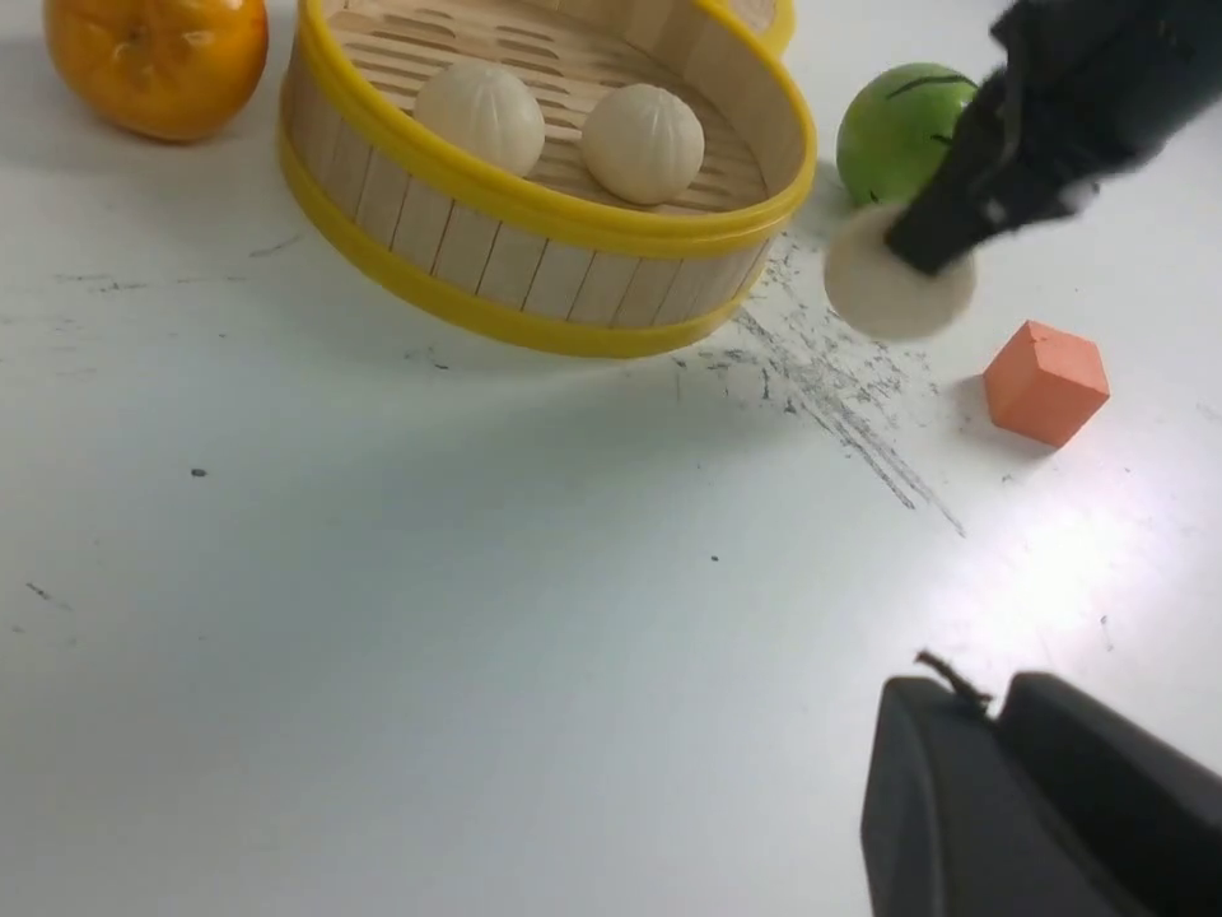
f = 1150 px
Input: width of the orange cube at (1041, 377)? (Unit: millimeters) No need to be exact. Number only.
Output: 50
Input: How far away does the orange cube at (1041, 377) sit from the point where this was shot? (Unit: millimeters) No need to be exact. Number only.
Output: 491
